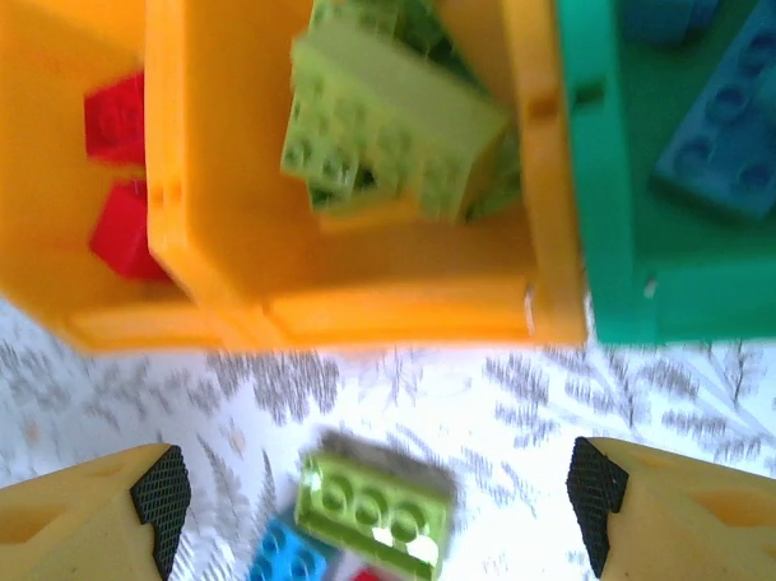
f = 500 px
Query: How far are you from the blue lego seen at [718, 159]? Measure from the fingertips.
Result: The blue lego seen at [718, 159] sits 0.127m from the gripper's fingertips.
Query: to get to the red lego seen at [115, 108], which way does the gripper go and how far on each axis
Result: To land the fingertips on the red lego seen at [115, 108], translate the gripper 0.120m to the left, 0.044m up and 0.173m forward.
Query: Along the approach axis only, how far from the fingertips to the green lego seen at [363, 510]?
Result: The green lego seen at [363, 510] lies ahead of the gripper tips, along the gripper axis, by 0.072m.
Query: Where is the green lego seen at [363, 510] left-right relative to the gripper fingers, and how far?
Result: The sideways correction needed to align the end effector with the green lego seen at [363, 510] is 0.004m to the left.
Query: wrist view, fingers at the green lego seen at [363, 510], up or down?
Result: In the gripper's camera frame, the direction toward the green lego seen at [363, 510] is down.
